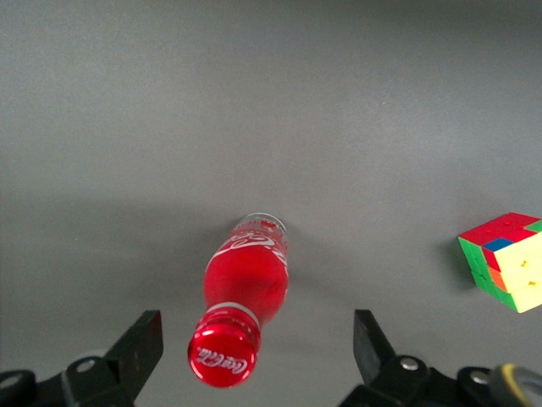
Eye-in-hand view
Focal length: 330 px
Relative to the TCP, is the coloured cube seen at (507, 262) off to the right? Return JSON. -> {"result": true}
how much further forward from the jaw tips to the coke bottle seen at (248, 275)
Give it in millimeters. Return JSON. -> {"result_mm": 18}
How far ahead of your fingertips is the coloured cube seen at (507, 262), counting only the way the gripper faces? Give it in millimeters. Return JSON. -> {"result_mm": 107}
